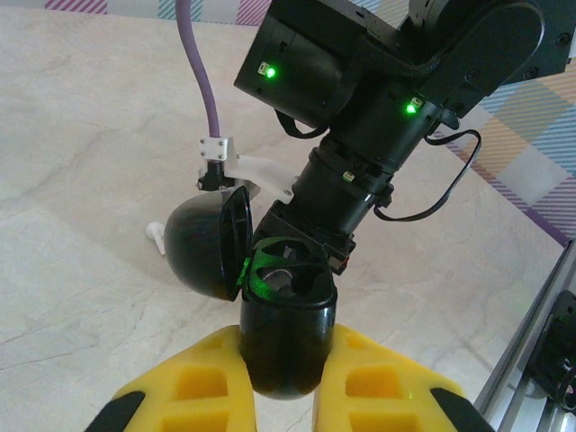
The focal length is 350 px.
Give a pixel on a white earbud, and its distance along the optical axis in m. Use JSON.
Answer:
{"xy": [155, 236], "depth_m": 0.309}

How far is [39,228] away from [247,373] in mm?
290

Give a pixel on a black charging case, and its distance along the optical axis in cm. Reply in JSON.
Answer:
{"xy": [283, 342], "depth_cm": 6.7}

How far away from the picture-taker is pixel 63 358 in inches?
9.13

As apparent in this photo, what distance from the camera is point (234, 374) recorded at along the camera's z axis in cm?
6.6

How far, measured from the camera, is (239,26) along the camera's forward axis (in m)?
0.709

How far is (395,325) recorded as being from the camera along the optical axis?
35.5cm

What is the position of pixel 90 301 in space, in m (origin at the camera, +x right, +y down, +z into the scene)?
(-0.144, 0.063, 0.262)

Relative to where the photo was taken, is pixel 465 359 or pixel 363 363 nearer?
pixel 363 363

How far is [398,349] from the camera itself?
33.7cm

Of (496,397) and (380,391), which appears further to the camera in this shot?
(496,397)

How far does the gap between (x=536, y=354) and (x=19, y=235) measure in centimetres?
52.8

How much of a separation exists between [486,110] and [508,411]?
575 mm

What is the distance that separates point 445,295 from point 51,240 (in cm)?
40.4

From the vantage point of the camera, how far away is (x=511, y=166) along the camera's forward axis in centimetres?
69.8

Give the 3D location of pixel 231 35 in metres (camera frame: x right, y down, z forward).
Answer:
(-0.097, -0.345, 0.667)

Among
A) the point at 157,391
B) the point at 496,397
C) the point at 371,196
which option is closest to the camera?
the point at 157,391

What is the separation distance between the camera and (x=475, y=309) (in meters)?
0.416

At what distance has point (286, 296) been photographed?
2.69 inches
